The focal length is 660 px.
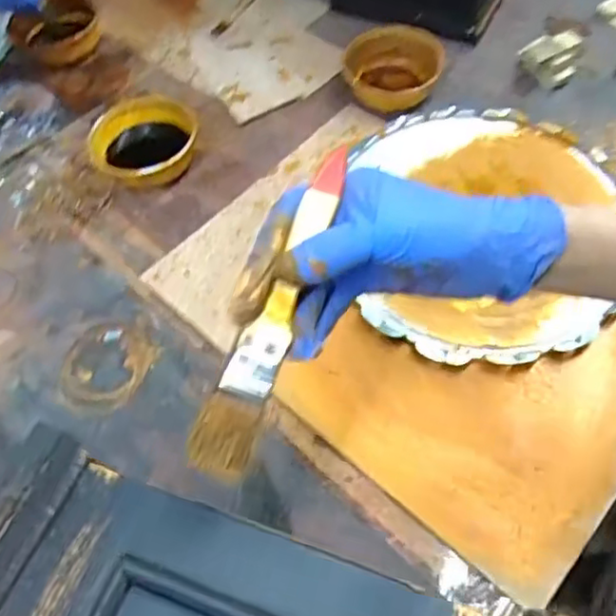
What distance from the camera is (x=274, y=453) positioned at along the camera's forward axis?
55.1 cm

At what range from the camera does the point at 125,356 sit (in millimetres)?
627

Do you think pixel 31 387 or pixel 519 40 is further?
pixel 519 40

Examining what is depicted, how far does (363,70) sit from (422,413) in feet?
1.394

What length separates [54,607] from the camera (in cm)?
32.4

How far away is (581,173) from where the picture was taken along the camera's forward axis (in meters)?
0.652

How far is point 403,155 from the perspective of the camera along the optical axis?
70.5cm

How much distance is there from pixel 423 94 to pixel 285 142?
162 mm

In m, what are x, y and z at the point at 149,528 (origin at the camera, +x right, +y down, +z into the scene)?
(-0.076, 0.106, 0.340)

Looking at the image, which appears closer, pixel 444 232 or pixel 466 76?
pixel 444 232

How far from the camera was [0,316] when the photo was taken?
65.7cm

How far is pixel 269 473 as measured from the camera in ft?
1.787

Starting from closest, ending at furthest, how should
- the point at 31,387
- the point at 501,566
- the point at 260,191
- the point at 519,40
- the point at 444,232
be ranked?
the point at 444,232, the point at 501,566, the point at 31,387, the point at 260,191, the point at 519,40

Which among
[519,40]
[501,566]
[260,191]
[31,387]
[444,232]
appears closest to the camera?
[444,232]

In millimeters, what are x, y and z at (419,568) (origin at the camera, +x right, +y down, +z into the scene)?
(84, 192, 508)

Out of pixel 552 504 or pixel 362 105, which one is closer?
pixel 552 504

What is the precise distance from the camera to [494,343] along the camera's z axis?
56.3 centimetres

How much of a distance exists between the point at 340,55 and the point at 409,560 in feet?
1.838

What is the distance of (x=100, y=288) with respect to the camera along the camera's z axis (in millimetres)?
663

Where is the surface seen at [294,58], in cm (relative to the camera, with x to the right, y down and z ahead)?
(-1.7, -31.0, 79.5)

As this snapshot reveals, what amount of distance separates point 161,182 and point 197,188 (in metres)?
0.041

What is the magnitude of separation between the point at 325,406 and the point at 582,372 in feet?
0.722

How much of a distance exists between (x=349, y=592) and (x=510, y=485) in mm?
245
